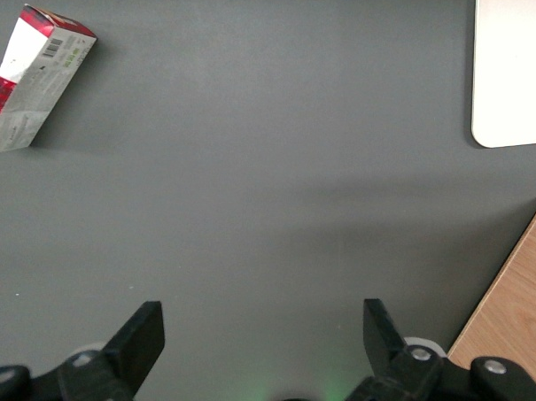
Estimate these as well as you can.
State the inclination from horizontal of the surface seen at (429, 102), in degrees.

0

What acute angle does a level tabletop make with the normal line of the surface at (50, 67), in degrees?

0

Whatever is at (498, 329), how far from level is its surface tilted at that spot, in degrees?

89

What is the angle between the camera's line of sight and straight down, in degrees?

16

